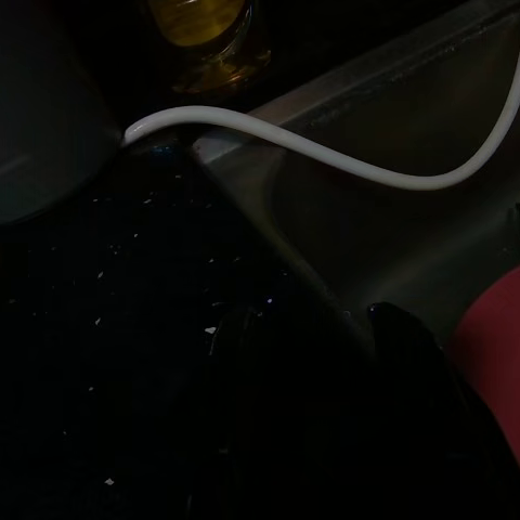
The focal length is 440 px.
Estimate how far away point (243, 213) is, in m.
0.203
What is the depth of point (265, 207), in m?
0.262
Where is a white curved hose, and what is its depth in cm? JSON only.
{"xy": [182, 114], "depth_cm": 27.7}
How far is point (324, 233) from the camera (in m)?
0.353
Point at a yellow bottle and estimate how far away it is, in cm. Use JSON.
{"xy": [217, 38], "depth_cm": 30.6}
